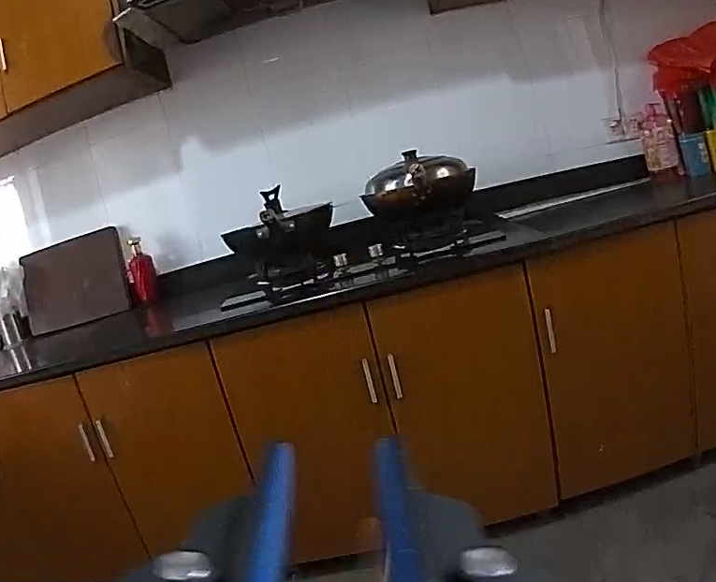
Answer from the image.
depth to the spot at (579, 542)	1.3 m
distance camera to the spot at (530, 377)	1.3 m
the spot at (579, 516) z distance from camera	1.4 m
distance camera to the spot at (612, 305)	1.3 m
